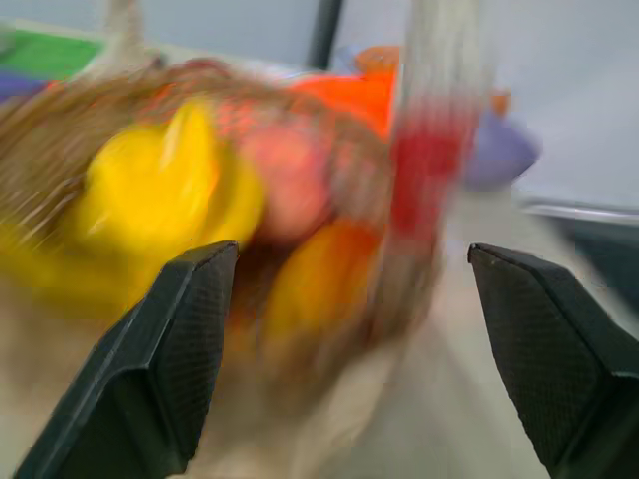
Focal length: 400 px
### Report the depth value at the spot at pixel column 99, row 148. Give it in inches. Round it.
7 inches.

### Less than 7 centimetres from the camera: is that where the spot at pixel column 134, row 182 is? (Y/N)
N.

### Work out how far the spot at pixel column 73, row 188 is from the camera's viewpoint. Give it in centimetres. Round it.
16 centimetres.

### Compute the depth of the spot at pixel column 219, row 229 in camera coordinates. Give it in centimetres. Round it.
15 centimetres.

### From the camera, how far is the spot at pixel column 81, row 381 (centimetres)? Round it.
6 centimetres.

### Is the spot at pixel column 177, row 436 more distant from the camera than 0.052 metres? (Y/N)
Y.

